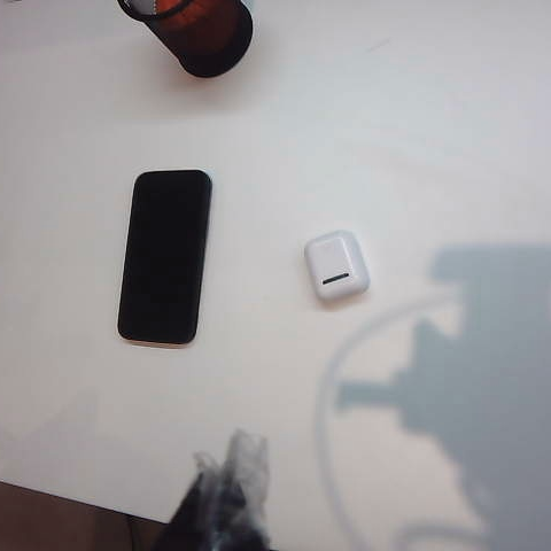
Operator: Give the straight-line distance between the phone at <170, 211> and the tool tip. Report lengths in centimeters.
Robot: 41.7 cm
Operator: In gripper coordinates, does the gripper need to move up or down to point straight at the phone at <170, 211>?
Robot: down
